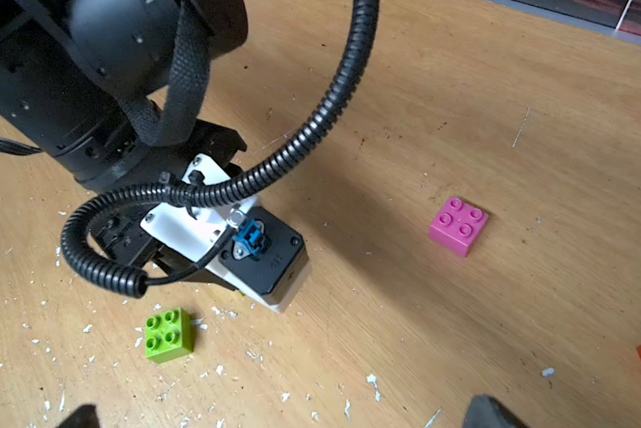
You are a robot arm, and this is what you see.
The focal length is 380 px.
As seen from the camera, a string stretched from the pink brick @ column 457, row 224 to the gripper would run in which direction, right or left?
left
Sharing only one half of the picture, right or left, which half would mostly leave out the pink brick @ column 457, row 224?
left
